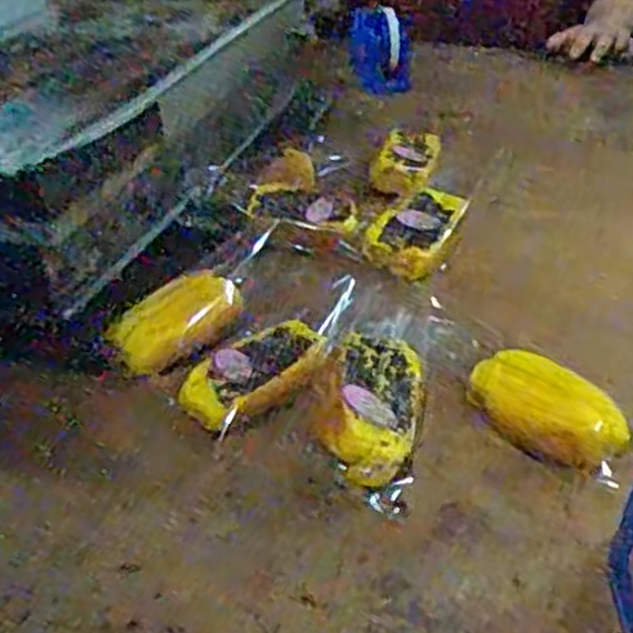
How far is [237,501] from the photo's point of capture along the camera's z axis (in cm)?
55.6

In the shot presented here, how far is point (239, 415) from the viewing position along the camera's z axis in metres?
0.600

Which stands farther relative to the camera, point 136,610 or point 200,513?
point 200,513

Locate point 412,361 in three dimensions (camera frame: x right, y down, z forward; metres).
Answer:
(0.072, 0.034, 0.621)

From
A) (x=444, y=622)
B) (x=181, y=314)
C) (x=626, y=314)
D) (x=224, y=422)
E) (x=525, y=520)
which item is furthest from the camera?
(x=626, y=314)

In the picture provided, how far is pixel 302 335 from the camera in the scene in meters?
0.646

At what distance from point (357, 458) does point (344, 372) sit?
0.224 ft

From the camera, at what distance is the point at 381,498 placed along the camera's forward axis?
1.798 ft

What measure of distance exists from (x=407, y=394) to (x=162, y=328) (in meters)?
0.205

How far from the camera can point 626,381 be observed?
0.712 metres

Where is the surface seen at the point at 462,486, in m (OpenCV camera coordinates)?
(0.099, 0.116, 0.557)

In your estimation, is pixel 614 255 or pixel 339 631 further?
pixel 614 255

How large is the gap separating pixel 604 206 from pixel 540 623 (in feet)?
1.773

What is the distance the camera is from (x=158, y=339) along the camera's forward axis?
65.1cm

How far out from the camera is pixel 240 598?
495mm

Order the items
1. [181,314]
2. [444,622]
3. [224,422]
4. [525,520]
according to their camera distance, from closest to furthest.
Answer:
[444,622], [525,520], [224,422], [181,314]

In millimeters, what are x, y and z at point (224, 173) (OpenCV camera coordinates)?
(-92, -143, 830)

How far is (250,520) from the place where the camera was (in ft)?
1.781

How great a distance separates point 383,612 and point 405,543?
0.175ft

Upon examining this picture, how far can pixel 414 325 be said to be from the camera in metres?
0.678

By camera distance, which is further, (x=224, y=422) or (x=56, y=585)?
(x=224, y=422)

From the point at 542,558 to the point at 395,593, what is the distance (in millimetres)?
95

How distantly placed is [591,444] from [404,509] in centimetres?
13.2
